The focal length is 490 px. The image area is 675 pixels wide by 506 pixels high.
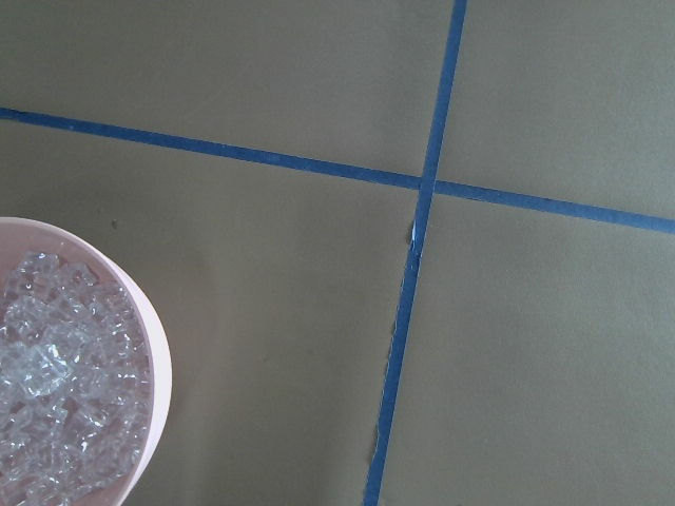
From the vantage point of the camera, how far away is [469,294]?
0.358 m

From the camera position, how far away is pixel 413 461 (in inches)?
13.53

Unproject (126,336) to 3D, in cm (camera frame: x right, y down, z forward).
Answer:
(-14.3, 5.7, 32.8)

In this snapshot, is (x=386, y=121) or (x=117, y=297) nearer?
(x=117, y=297)

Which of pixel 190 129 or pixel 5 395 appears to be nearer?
pixel 5 395

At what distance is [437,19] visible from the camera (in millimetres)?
390

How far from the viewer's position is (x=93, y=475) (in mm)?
315

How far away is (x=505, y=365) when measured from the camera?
13.74 inches

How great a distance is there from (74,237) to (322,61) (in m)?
0.228

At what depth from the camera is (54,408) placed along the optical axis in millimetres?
320

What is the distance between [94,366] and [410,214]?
24.4cm

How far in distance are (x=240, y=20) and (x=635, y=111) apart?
0.318m

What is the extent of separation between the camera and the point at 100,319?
328 mm

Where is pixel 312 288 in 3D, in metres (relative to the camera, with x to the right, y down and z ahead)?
(-0.020, 0.028, 0.365)

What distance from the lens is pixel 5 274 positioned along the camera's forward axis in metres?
0.333

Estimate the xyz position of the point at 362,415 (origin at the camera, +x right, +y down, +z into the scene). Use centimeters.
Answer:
(1.7, 11.8, 35.0)

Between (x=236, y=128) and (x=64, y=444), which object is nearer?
(x=64, y=444)

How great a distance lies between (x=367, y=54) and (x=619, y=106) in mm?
198

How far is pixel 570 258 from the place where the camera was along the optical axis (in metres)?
0.357

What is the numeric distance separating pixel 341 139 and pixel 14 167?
265 mm

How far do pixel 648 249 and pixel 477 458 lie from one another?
0.195 metres
